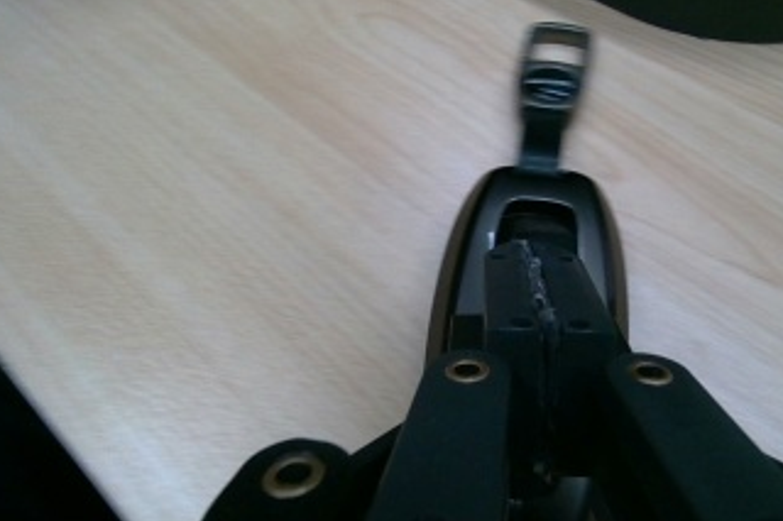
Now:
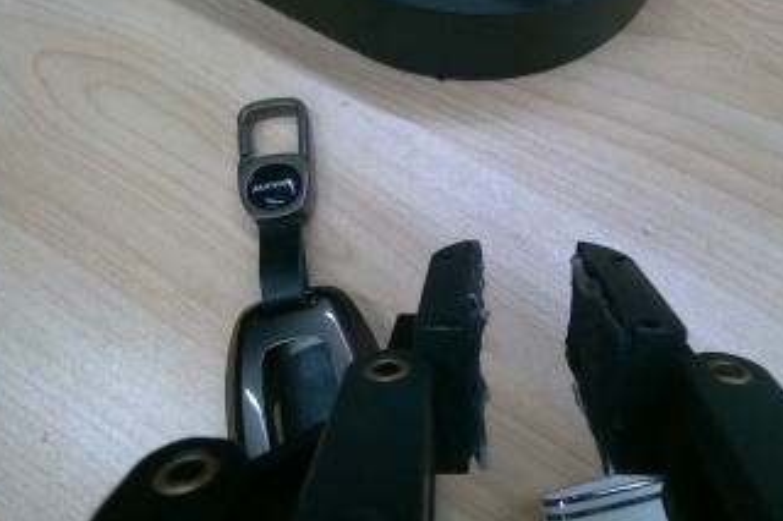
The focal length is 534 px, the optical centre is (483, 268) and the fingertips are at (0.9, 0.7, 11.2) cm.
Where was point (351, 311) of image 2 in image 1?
[601, 199]
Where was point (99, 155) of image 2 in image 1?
[367, 66]
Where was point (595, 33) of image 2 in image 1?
out of view
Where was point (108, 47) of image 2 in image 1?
out of view
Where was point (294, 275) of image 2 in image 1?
[552, 157]
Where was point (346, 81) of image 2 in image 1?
[607, 32]
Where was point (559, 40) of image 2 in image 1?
out of view
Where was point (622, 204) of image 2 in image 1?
out of view
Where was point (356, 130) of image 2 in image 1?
[618, 72]
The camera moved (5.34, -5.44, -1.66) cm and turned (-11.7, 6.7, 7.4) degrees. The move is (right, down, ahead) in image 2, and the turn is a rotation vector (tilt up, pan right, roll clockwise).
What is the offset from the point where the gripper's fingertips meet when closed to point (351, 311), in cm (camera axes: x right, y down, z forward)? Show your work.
In image 1: (601, 199)
Lens distortion: small
Corrected for the turn = (601, 199) rotated by (11.7, -6.7, -7.4) degrees = (524, 75)
Parallax in y = 75 - 311 = -236 px
Pixels from centre = 75 - 268 = -193 px
Depth = (focal length × move down - pixels from centre × move ahead) / parallax = (534 × (-5.44) - (-193) × (-1.66)) / (-236) = (-2904.96 - 320.38) / (-236) = -3225.34 / (-236) = 13.7 cm
Right of the camera = (x - centre x) × depth / focal length = (351 - 483) × 13.7 / 534 = -3.4 cm
Down from the camera = (y - centre y) × depth / focal length = (311 - 268) × 13.7 / 534 = 1.1 cm
From the fingertips = (right, down, depth) - fingertips = (-3.4, 1.1, 13.7) - (0.9, 0.7, 11.2) = (-4.3, 0.4, 2.5) cm
Would closing now pinch that exact spot? no
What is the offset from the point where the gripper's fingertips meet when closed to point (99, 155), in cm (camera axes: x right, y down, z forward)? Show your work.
In image 1: (367, 66)
Lens distortion: small
Corrected for the turn = (367, 66) rotated by (11.7, -6.7, -7.4) degrees = (246, -58)
Parallax in y = -58 - 155 = -213 px
Pixels from centre = -58 - 268 = -326 px
Depth = (focal length × move down - pixels from centre × move ahead) / parallax = (534 × (-5.44) - (-326) × (-1.66)) / (-213) = (-2904.96 - 541.16) / (-213) = -3446.12 / (-213) = 16.2 cm
Right of the camera ≈ -11.8 cm
Down from the camera ≈ -3.5 cm
From the fingertips = (right, down, depth) - fingertips = (-11.8, -3.5, 16.2) - (0.9, 0.7, 11.2) = (-12.7, -4.2, 5.0) cm
Would closing now pinch that exact spot? no
